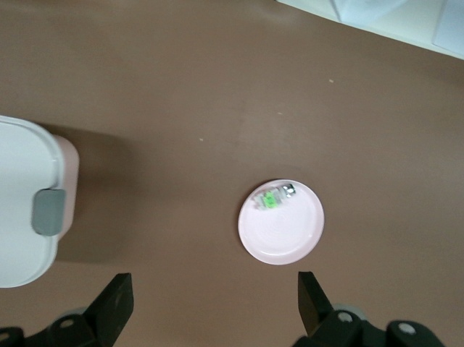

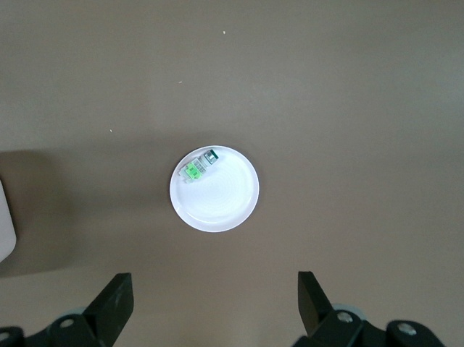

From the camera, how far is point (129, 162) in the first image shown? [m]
0.538
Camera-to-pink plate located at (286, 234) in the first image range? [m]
0.605
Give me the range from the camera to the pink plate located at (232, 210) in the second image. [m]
0.606
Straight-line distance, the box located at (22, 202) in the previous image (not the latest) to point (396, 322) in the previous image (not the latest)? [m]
0.439
